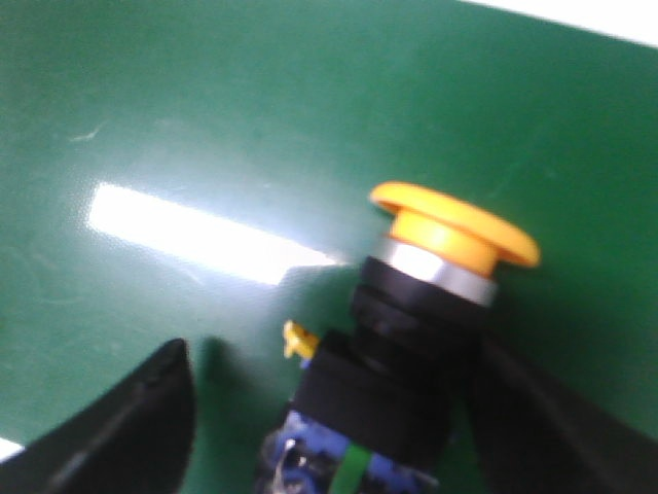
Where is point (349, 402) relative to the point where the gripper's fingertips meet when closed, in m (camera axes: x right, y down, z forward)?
(0.002, 0.000, -0.022)

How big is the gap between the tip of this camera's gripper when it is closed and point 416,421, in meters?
0.027

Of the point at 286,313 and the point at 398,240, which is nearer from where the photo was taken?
the point at 398,240

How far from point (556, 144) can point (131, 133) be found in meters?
0.118

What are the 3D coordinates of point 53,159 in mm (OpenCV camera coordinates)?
(-79, -22, 144)

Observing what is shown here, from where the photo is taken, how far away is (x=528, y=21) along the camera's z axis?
14.1cm

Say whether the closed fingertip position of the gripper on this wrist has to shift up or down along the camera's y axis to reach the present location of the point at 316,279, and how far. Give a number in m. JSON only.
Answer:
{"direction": "up", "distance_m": 0.020}

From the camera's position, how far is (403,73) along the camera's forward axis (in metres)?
0.141

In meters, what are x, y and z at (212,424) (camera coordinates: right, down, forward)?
(-0.022, 0.034, 0.093)

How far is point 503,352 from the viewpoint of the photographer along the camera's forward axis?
0.100 metres

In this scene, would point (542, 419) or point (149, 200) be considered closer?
point (542, 419)

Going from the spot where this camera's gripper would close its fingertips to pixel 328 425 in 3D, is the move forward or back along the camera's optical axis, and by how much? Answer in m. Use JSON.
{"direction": "back", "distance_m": 0.023}

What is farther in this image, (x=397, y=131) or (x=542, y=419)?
(x=397, y=131)

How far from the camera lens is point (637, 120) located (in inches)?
5.37

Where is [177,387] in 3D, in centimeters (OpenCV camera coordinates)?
(-2.8, 2.7, 9.0)

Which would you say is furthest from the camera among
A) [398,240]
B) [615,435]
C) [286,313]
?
[286,313]

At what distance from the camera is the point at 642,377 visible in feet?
0.426

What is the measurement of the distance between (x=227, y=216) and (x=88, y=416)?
6.9cm

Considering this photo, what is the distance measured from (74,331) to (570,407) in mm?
123

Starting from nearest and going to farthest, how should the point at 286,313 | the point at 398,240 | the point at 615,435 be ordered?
the point at 615,435
the point at 398,240
the point at 286,313

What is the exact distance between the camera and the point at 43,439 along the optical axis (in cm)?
7.5

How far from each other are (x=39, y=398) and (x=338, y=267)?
0.290 ft

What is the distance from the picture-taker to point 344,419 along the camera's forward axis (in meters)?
0.094

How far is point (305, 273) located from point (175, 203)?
42 millimetres

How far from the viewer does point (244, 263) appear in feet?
0.454

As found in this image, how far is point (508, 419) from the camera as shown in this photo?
0.079 metres
